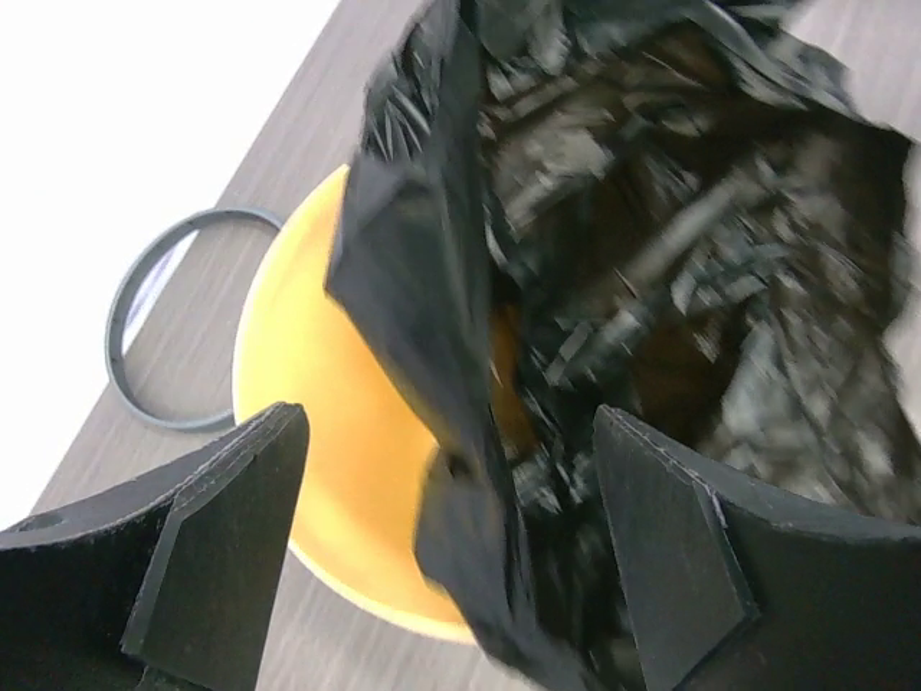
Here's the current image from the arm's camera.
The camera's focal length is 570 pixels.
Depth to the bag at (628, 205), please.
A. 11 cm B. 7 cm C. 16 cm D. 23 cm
D. 23 cm
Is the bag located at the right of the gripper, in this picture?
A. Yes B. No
A. Yes
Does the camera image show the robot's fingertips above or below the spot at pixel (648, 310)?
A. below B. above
A. below
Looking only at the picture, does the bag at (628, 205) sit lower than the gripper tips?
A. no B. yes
A. no
